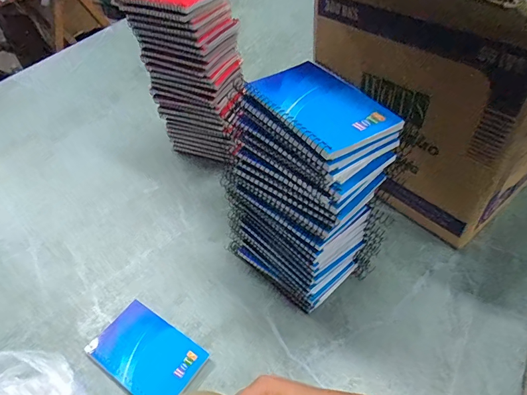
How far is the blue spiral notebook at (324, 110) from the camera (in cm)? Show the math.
Edge pixels: (245, 86), (404, 122)
Actual size ≈ 14.6 cm
Apparent size = √((404 - 245)² + (122 - 86)²) = 163 px
Focal length ≈ 380 px
Depth = focal length · actual size / apparent size = 380 · 14.6 / 163 = 34.0 cm
